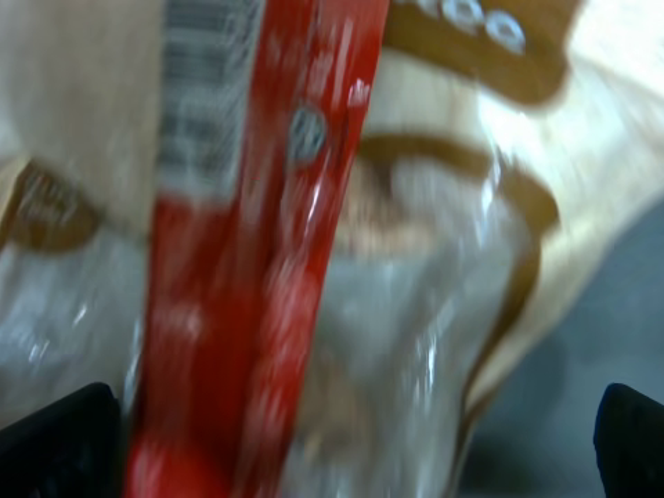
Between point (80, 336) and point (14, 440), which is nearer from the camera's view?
point (14, 440)

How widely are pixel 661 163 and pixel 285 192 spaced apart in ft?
0.302

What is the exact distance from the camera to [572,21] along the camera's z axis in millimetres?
101

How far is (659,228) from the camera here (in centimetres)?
10.9

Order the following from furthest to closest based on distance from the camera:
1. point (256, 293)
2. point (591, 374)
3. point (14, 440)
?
1. point (591, 374)
2. point (256, 293)
3. point (14, 440)

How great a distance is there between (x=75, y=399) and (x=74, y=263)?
34mm

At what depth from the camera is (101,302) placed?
0.104 meters

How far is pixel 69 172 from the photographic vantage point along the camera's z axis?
104mm

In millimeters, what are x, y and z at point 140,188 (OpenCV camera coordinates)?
(-42, -13, 101)

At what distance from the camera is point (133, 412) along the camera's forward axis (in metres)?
0.098

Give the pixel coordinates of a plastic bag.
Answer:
(320, 237)

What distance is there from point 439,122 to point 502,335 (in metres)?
0.051

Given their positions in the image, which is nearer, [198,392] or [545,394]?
[198,392]

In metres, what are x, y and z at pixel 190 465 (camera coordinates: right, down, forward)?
(-0.030, 0.046, 0.096)

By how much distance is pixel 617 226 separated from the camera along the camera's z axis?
108 mm

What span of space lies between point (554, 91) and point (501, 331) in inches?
2.26

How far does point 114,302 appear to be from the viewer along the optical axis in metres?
0.104

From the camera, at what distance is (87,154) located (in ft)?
0.340
